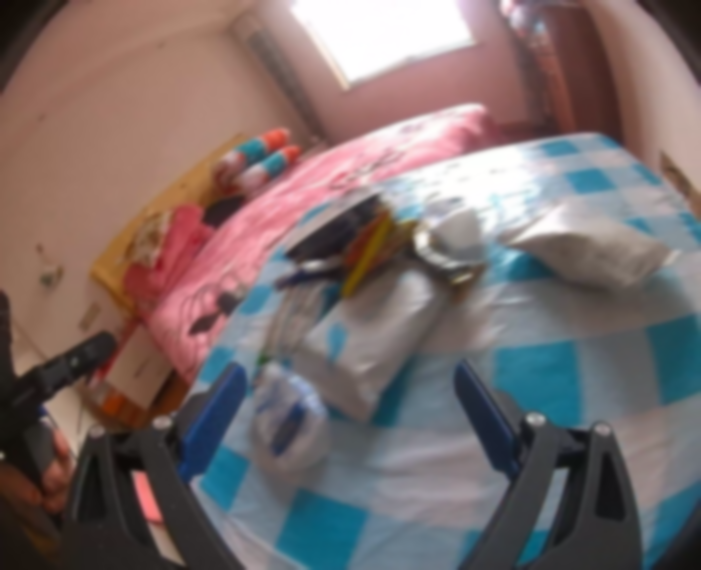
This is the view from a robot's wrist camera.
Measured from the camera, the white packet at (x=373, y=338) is nineteen centimetres away.
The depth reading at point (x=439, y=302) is nineteen centimetres.
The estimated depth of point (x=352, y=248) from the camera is twenty-four centimetres.
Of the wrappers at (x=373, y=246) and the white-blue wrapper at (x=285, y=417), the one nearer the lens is the white-blue wrapper.
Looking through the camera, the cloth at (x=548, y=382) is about twelve centimetres away.
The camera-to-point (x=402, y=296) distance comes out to twenty-one centimetres.
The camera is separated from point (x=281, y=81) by two hundred twenty-four centimetres.
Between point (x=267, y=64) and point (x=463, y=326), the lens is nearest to point (x=463, y=326).
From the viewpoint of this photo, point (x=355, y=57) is one hundred ninety-six centimetres away.
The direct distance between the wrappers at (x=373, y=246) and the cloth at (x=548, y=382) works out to seventeen centimetres.
